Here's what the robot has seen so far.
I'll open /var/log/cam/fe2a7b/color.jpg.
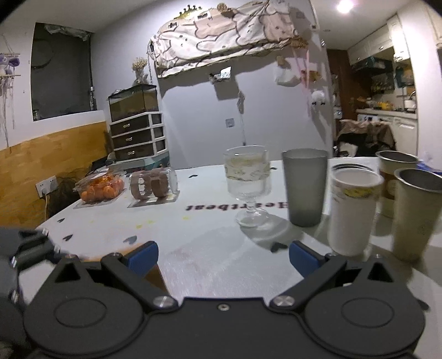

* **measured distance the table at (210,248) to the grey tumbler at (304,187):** 16.1 cm
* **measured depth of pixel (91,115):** 126.8 cm
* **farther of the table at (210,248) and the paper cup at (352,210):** the table
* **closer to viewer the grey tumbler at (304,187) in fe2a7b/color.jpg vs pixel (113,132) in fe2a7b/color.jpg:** the grey tumbler at (304,187) in fe2a7b/color.jpg
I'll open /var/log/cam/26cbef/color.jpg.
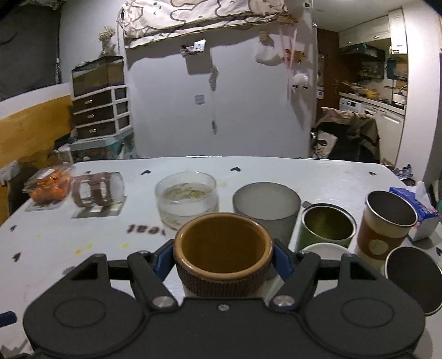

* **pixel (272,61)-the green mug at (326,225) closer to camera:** the green mug at (326,225)
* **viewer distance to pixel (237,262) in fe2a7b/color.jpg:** 25.4 cm
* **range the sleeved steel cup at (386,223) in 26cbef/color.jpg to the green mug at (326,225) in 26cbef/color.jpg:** 8.5 cm
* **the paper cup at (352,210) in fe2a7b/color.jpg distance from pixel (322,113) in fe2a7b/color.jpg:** 113.9 cm
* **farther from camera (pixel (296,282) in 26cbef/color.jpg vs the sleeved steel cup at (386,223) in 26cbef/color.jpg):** the sleeved steel cup at (386,223) in 26cbef/color.jpg
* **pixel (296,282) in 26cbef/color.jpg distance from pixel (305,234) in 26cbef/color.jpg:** 16.4 cm
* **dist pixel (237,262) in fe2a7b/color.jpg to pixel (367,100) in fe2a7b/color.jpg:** 332.7 cm
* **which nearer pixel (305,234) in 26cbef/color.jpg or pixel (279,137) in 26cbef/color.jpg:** pixel (305,234) in 26cbef/color.jpg
